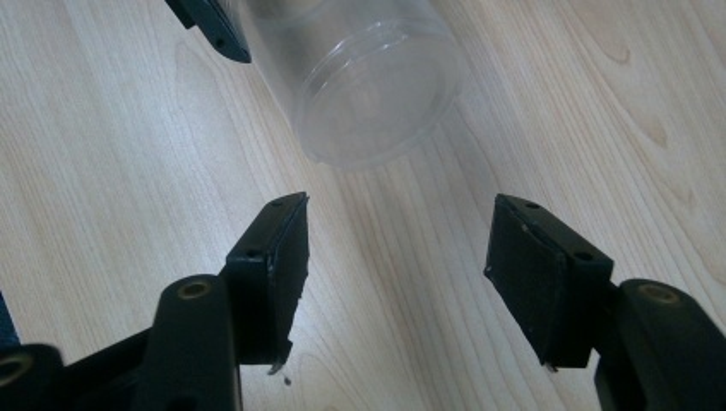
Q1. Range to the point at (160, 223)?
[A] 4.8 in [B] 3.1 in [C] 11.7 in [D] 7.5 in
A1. D

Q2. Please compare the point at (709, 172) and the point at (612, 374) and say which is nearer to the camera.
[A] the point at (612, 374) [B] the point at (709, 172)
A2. A

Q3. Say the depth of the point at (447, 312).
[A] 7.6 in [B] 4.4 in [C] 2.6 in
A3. A

